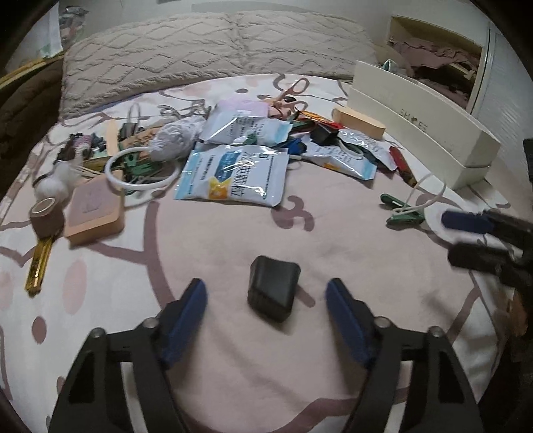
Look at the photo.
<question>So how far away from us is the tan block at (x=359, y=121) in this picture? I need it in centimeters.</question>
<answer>about 26.5 centimeters</answer>
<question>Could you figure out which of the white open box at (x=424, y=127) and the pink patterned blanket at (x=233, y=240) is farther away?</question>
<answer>the white open box</answer>
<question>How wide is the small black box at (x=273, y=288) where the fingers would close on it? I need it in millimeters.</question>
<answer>about 25 millimeters</answer>
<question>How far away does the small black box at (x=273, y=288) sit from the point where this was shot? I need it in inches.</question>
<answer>about 3.9 inches</answer>
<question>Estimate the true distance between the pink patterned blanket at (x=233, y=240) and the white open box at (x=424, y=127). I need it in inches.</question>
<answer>about 13.6 inches</answer>
